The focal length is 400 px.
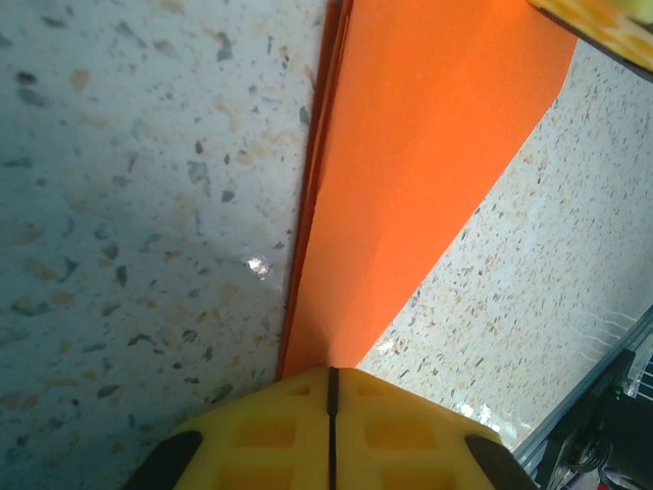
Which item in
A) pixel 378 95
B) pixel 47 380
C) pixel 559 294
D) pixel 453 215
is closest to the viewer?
pixel 47 380

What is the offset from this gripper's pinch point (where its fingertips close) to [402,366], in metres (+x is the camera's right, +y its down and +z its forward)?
(0.021, 0.002, 0.024)

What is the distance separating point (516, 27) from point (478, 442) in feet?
0.31

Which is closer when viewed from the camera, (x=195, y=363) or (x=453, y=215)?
(x=195, y=363)

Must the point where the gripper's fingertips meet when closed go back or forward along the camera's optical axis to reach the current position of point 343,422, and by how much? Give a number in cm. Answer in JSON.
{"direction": "back", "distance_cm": 2.7}

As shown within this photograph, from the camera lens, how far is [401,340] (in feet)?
0.37

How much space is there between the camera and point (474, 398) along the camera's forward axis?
166mm

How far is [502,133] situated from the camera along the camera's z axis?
0.359 feet

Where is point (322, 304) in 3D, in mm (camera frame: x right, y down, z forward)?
(-1, 13, 83)

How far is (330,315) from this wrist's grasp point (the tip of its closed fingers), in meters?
0.02

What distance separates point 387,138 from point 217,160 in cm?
3.6

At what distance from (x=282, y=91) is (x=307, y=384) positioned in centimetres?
5.6

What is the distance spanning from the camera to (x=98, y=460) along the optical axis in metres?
0.06

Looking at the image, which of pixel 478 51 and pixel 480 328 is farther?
pixel 480 328

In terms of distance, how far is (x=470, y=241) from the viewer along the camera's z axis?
0.394 ft

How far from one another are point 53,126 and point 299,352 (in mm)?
59

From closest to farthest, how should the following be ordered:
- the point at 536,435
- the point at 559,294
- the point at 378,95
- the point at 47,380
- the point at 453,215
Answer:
the point at 47,380 < the point at 378,95 < the point at 453,215 < the point at 559,294 < the point at 536,435

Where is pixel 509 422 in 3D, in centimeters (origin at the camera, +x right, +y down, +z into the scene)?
(9.9, 9.6, 21.3)

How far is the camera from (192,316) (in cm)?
6.6

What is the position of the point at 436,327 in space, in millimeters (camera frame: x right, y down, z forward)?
(34, 26, 123)

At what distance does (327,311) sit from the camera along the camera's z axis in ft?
0.28

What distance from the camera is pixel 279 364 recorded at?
0.08 m

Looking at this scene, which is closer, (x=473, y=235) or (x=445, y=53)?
(x=445, y=53)

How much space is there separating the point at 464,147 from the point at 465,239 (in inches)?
1.19

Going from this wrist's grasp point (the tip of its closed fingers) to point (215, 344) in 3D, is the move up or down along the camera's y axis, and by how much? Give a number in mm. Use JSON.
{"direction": "up", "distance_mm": 16}

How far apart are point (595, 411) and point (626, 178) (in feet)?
0.75

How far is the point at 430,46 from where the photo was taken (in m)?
0.08
